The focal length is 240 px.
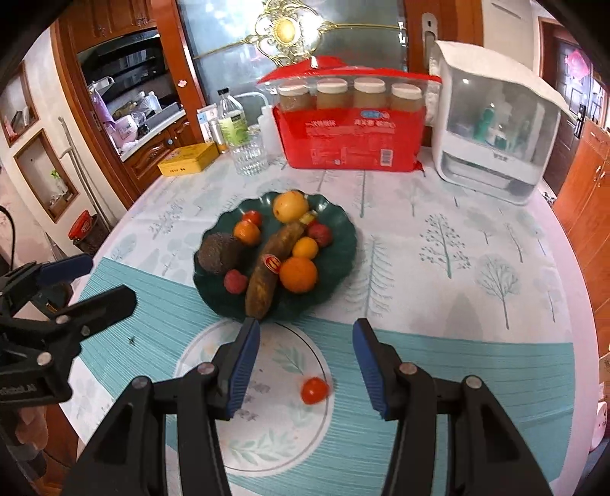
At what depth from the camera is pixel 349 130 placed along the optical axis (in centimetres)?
37.2

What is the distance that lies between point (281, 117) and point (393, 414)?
1.494 ft

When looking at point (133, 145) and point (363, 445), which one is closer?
point (363, 445)

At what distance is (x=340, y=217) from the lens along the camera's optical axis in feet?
1.12

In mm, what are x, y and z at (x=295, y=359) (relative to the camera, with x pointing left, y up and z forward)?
(12, -110, 248)

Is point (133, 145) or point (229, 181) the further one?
point (133, 145)

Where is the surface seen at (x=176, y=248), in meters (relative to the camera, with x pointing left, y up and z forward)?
(0.241, 0.026, 0.387)

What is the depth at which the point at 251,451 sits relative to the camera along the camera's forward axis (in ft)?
0.61

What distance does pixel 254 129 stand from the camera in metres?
0.53

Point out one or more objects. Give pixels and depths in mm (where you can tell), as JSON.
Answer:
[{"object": "white appliance", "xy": [492, 134]}, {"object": "brown-spotted banana", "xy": [267, 267], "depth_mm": 282}, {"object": "avocado", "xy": [219, 254], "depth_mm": 285}, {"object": "round yellow fruit", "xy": [291, 206], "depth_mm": 335}, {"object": "small red tomato", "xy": [315, 390], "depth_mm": 203}, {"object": "dark green scalloped plate", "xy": [343, 244], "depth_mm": 316}]

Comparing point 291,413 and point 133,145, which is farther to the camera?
point 133,145

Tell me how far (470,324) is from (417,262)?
11.5cm

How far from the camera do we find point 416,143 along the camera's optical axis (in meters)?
0.37

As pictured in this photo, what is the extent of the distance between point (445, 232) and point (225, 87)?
0.70m

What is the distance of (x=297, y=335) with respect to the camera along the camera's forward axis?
266 mm

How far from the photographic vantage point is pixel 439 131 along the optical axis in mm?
334

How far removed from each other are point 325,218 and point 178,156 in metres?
0.52

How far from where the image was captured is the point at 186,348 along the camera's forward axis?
26.9cm
